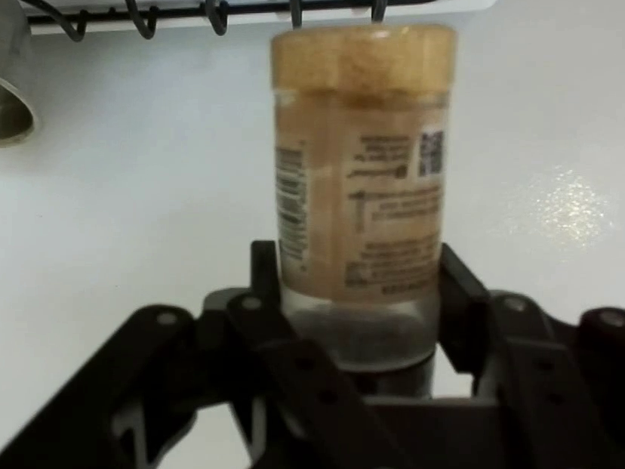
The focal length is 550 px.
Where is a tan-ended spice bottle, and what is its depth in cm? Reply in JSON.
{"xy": [364, 75], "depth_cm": 11.6}
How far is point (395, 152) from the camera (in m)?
0.120
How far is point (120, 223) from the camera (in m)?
0.491
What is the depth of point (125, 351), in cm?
10.7
